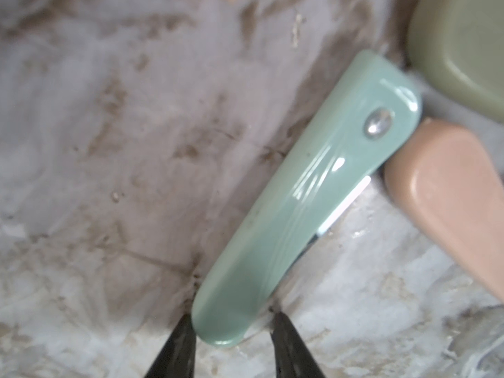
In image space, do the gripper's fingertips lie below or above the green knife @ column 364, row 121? Below
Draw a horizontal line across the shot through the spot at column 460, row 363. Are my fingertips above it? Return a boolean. True
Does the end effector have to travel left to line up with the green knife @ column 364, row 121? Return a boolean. False
